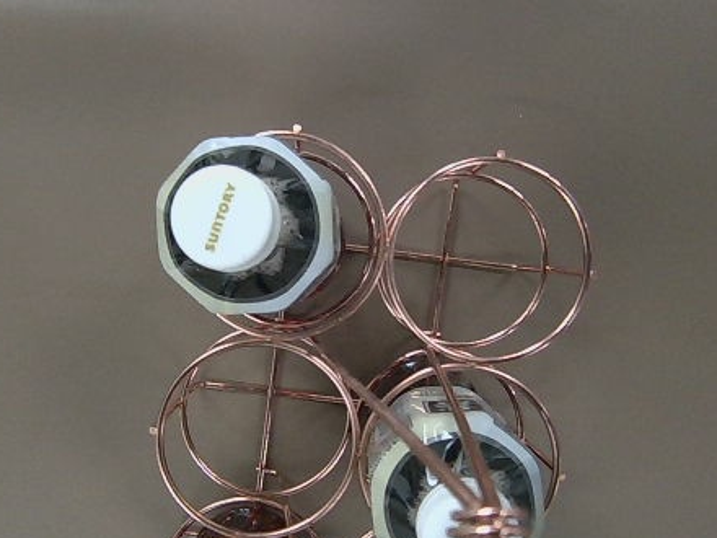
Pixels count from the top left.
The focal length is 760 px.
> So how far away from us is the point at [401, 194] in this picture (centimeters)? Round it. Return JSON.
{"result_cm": 43}
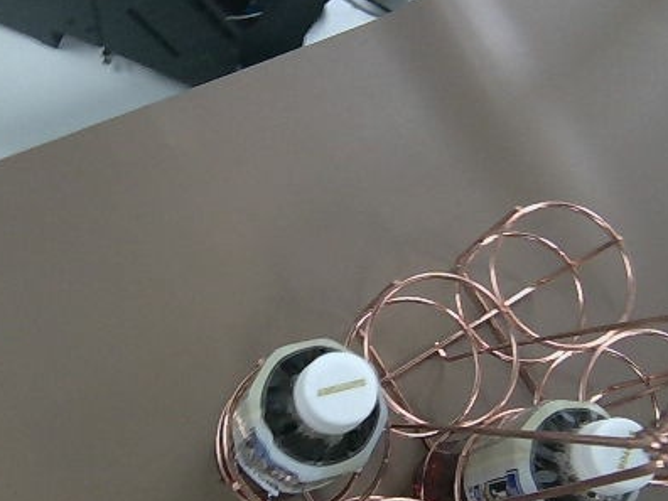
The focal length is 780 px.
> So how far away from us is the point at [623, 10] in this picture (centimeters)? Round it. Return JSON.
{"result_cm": 66}
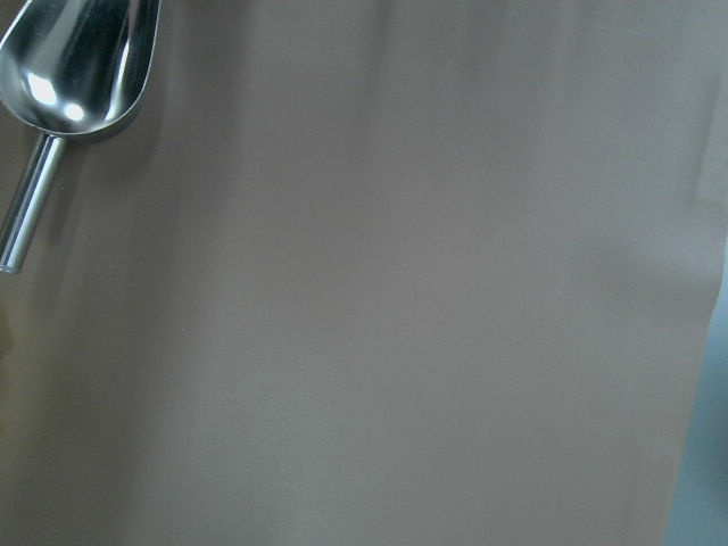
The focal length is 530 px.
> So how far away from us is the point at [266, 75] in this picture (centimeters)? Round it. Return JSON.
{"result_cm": 39}
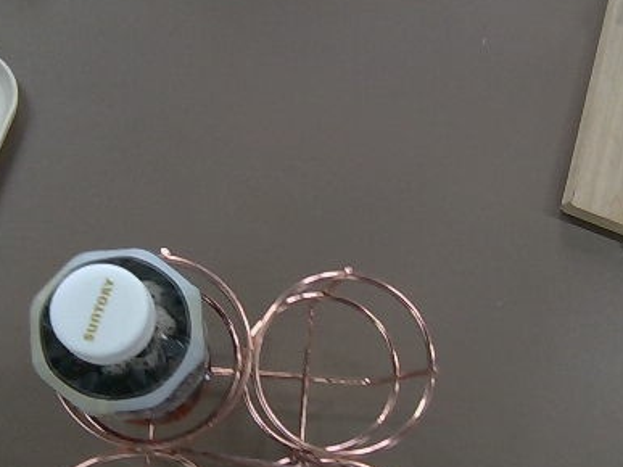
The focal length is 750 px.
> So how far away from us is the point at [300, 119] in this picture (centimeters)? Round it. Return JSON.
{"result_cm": 54}
